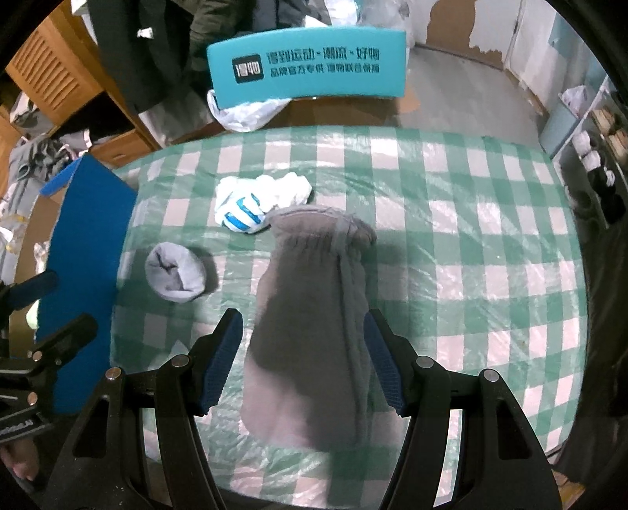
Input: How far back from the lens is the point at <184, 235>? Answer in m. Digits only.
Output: 0.247
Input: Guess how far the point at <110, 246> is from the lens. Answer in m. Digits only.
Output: 0.234
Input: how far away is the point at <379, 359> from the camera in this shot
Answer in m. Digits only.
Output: 0.090
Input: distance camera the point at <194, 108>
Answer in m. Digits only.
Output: 0.630
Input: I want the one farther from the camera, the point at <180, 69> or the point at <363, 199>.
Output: point at <180, 69>
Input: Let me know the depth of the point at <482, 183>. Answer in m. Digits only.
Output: 0.213
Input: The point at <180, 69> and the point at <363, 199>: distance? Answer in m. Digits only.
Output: 0.484
